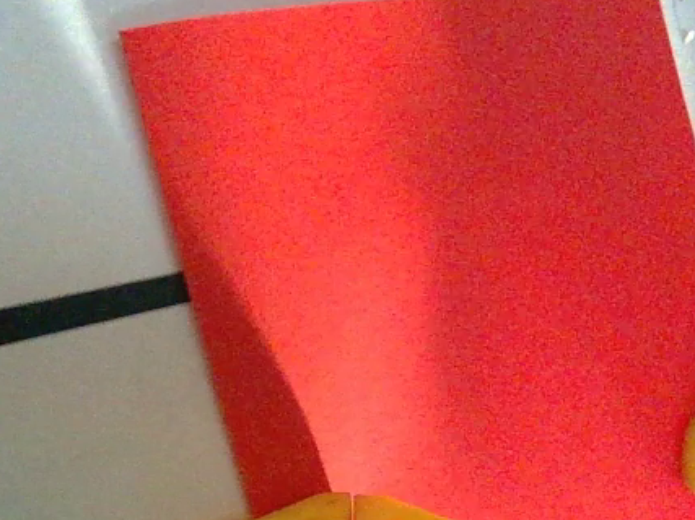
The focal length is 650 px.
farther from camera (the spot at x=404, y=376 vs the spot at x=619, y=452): spot at x=619, y=452
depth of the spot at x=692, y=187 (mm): 133
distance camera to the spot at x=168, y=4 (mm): 77
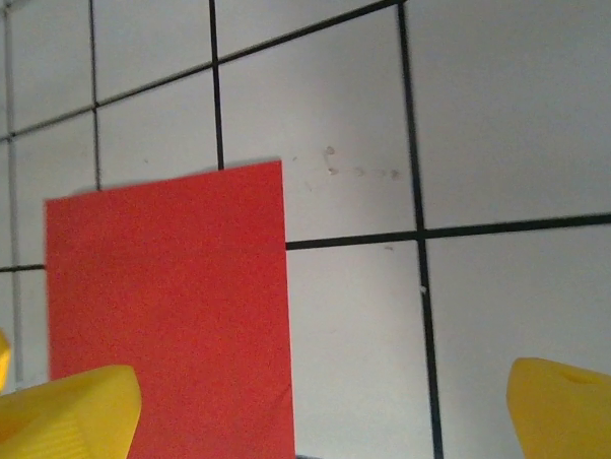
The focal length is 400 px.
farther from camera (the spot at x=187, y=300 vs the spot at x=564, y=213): spot at x=187, y=300
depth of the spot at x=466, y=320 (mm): 153
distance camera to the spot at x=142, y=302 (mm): 235
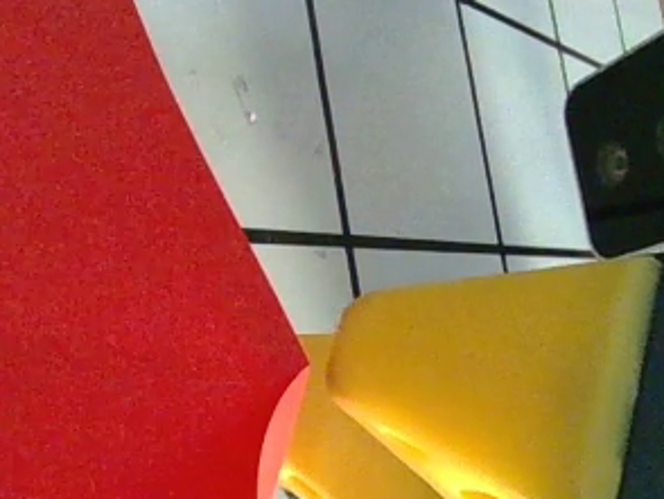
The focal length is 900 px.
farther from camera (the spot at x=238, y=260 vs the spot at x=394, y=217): spot at x=394, y=217
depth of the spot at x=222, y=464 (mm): 160
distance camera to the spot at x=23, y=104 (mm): 169
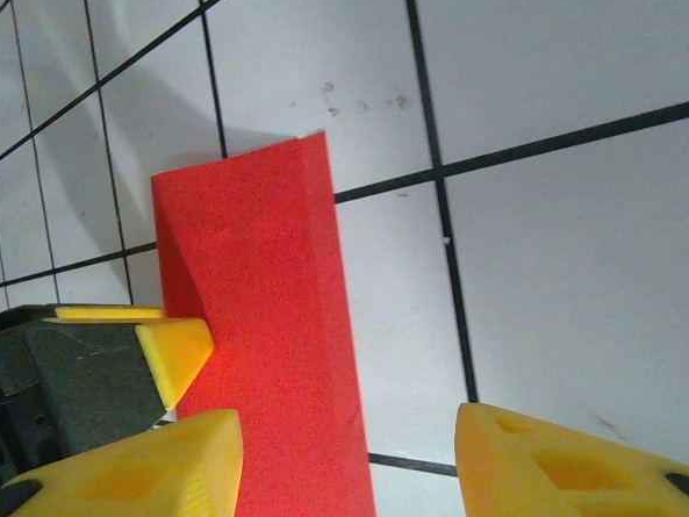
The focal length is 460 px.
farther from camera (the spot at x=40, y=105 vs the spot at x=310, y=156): spot at x=40, y=105
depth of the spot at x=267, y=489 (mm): 204
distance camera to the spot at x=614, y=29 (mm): 119
